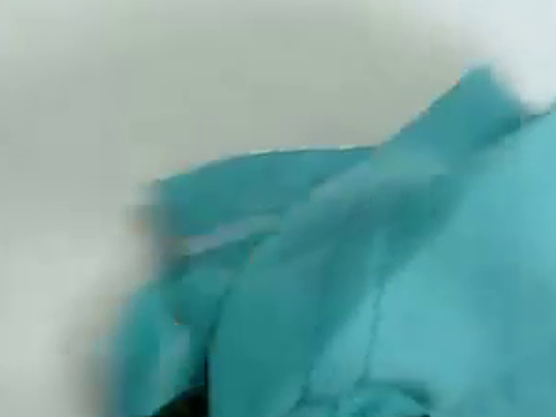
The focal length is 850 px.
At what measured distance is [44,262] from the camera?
22.4cm

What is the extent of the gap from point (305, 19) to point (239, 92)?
2.4 centimetres

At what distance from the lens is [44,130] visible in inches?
8.68

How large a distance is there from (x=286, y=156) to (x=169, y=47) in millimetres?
39

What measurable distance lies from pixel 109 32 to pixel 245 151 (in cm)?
4.4

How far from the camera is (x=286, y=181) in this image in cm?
20.6

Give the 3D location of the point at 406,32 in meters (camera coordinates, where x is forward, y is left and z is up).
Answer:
(0.204, -0.031, 0.042)

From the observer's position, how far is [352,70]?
20.7 centimetres

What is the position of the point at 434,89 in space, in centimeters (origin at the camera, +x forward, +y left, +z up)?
(20.4, -3.8, 2.9)

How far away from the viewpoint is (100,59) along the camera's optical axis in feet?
0.71

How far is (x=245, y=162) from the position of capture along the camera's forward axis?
211mm

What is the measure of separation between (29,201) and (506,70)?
124 millimetres

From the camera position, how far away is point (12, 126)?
0.727 ft

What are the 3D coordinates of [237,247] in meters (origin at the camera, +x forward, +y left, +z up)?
(0.203, 0.010, -0.009)

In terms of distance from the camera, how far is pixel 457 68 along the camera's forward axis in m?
0.20

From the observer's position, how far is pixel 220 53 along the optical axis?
212 mm

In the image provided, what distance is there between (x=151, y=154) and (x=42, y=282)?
0.04 meters
